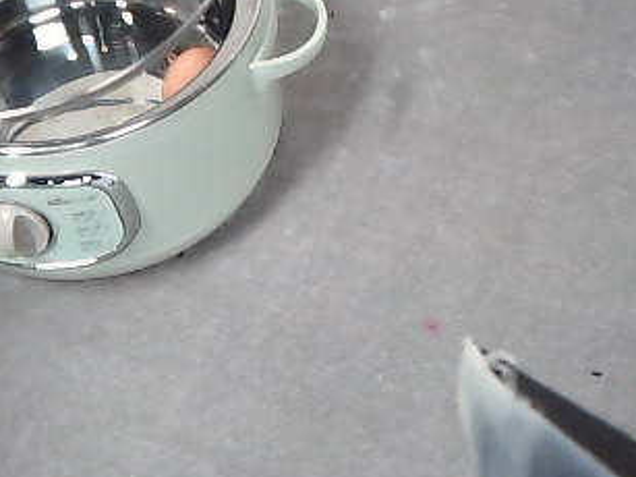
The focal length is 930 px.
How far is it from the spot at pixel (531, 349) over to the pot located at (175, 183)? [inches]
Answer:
8.5
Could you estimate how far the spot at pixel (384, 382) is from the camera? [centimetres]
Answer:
52.4
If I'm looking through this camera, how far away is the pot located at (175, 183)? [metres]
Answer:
0.499
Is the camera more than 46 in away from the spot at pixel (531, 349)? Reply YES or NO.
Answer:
NO
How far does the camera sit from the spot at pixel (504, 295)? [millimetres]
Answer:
554
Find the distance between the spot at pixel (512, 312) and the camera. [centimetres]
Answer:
54.8
